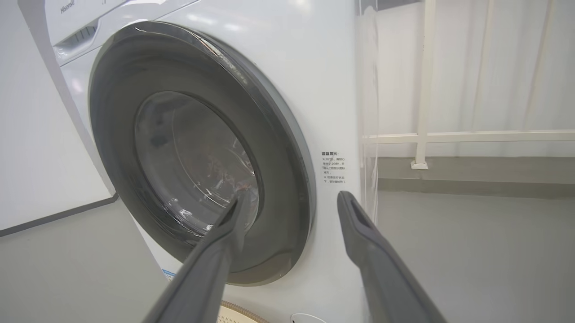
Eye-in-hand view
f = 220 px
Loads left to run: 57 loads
How far back from the lens is pixel (150,24) in centimetres? 28.1
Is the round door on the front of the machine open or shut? Shut
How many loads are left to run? There are 57 loads left to run.
What distance is pixel (381,164) from the camera at in centimetres? 106.8
Need to know how much deeper the point at (237,310) is than the washing machine door at (288,188). Answer in centimetres. 17.7
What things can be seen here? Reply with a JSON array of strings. ["washing machine", "gripper fingers", "white railing", "printed text", "floor"]
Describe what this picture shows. Two dark gripper fingers point towards the front of a white washing machine with a dark round door, with a white railing off to the right.
